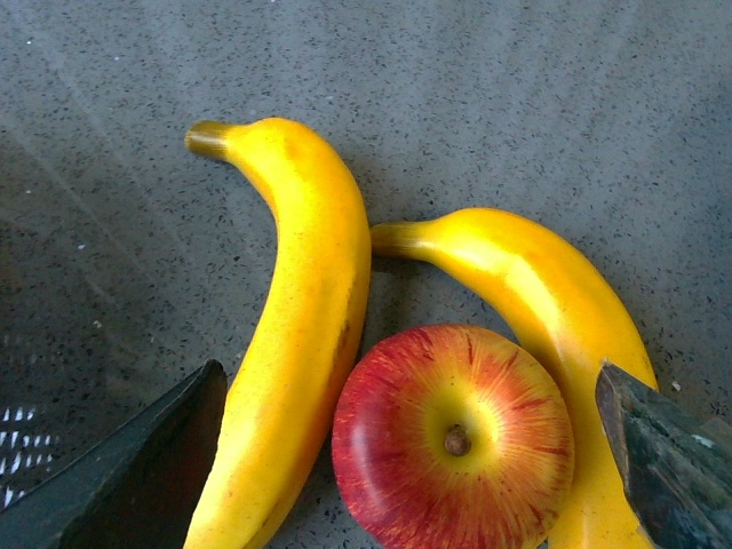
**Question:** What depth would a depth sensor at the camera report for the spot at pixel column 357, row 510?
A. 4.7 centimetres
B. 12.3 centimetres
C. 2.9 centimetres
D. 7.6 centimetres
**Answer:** B. 12.3 centimetres

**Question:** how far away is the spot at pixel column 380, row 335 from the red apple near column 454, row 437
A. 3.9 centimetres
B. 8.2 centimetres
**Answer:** B. 8.2 centimetres

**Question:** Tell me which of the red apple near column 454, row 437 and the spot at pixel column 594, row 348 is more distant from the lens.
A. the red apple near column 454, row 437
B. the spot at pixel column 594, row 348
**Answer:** B. the spot at pixel column 594, row 348

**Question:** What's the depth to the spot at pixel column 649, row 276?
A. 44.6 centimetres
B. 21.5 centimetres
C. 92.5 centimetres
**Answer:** B. 21.5 centimetres

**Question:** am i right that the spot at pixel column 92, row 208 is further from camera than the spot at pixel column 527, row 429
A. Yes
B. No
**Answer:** A. Yes

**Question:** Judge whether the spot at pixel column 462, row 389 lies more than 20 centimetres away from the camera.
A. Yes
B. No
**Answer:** B. No

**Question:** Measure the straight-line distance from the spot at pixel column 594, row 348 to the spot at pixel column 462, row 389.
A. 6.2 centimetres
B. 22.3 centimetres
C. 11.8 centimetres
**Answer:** A. 6.2 centimetres

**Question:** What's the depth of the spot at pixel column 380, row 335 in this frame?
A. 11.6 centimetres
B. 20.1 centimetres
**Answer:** B. 20.1 centimetres

